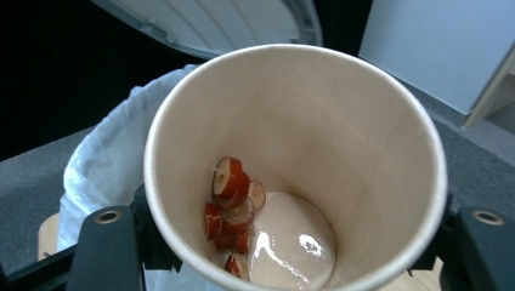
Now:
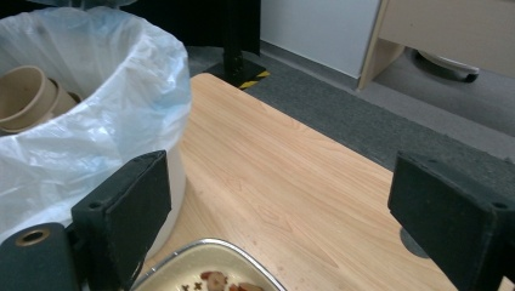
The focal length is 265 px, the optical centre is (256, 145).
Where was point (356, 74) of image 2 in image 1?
[465, 110]
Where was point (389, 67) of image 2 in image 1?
[511, 105]
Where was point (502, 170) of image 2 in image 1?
out of view
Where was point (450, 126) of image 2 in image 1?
out of view
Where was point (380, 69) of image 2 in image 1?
[499, 107]
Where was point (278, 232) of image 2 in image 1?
out of view
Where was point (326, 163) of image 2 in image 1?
hidden
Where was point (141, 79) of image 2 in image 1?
hidden
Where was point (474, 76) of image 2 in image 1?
out of view
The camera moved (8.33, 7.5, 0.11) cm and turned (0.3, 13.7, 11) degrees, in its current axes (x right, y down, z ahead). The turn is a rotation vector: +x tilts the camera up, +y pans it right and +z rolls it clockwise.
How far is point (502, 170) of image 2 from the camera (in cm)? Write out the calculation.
Same point in image 1: out of view, so can't triangulate
Depth by eye ≈ 113.9 cm
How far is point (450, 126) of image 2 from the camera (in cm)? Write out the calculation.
Same point in image 1: out of view, so can't triangulate
Depth by eye ≈ 133.0 cm
